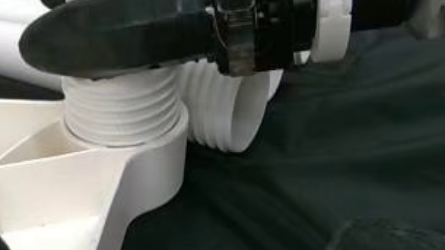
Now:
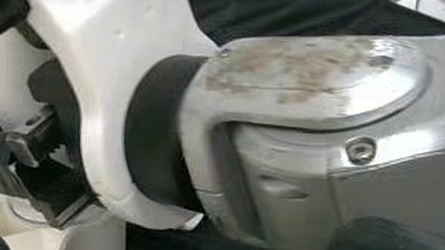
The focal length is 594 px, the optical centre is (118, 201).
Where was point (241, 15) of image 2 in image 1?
out of view
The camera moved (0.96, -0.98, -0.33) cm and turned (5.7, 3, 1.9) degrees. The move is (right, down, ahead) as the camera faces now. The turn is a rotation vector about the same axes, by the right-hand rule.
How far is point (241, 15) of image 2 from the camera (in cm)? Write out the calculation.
In image 1: out of view, so can't triangulate
Depth ≈ 53.3 cm
